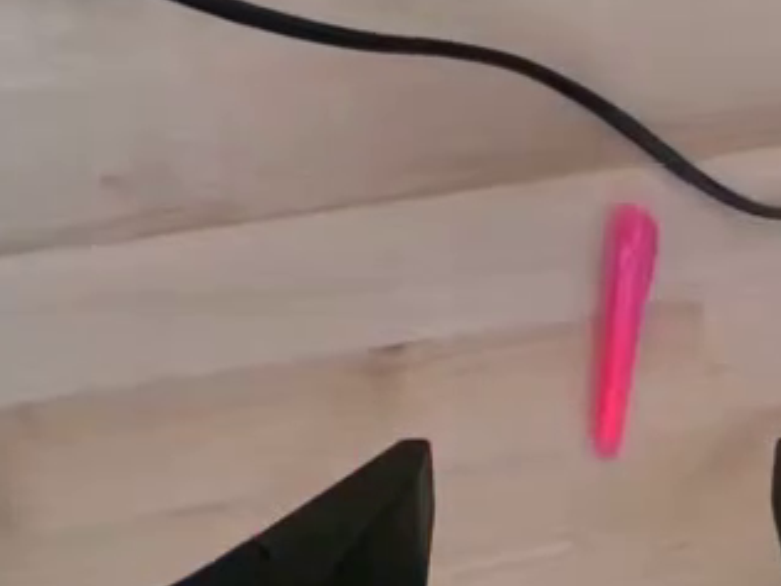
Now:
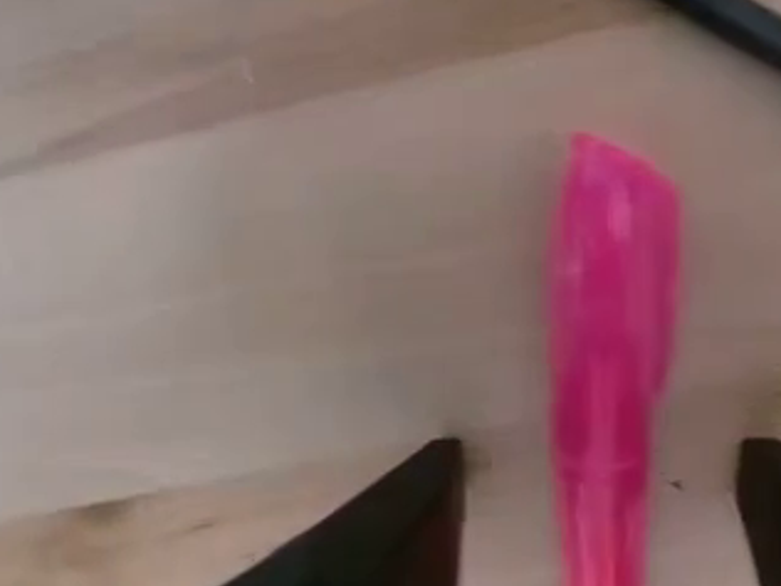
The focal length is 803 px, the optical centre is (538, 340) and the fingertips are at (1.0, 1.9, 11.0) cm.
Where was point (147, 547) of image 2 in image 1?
[416, 365]
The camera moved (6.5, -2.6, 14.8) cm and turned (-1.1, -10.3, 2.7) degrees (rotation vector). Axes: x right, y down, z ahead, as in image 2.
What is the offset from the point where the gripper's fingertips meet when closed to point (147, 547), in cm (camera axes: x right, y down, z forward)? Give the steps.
Same point in image 1: (416, 365)
Lens distortion: small
Corrected for the turn = (416, 365) rotated by (1.1, 10.3, -2.7) degrees = (562, 352)
Parallax in x = 562 - 147 = 415 px
Pixels from centre = 562 - 538 = 24 px
Depth = (focal length * move right - pixels from centre * move ahead) / parallax = (803 * 6.5 - 24 * 14.8) / 415 = (5219.5 - 355.2) / 415 = 4864.3 / 415 = 11.7 cm
Right of the camera = (x - centre x) * depth / focal length = (147 - 538) * 11.7 / 803 = -5.7 cm
Down from the camera = (y - centre y) * depth / focal length = (547 - 340) * 11.7 / 803 = 3.0 cm
Offset = (right, down, depth) - fingertips = (-5.7, 3.0, 11.7) - (1.0, 1.9, 11.0) = (-6.7, 1.1, 0.7) cm
Between the fingers? no
